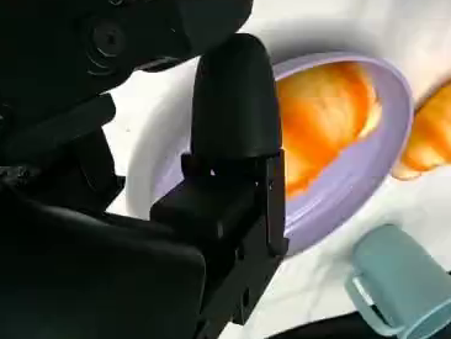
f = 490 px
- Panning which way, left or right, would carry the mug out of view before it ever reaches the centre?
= left
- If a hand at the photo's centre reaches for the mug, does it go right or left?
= right
